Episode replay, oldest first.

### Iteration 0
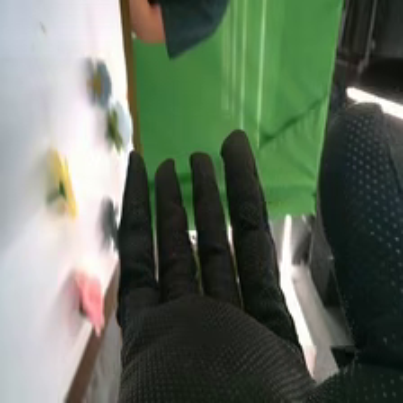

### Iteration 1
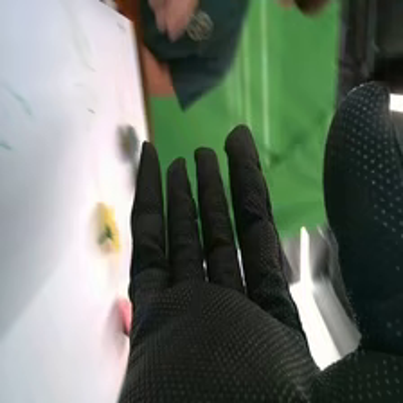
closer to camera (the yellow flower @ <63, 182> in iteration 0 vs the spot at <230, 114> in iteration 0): yellow flower @ <63, 182> in iteration 0
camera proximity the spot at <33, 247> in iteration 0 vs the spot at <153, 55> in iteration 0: spot at <33, 247> in iteration 0
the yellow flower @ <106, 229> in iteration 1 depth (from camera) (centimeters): 26
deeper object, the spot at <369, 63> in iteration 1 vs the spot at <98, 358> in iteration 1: spot at <369, 63> in iteration 1
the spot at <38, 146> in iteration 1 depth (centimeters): 18
